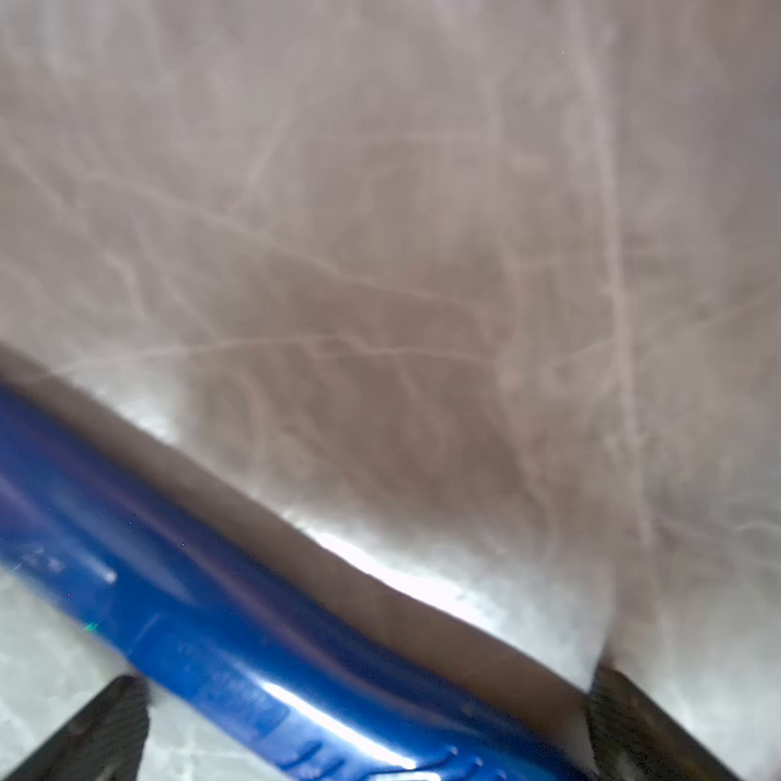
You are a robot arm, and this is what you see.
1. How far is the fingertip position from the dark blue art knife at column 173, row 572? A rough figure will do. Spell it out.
forty-seven millimetres
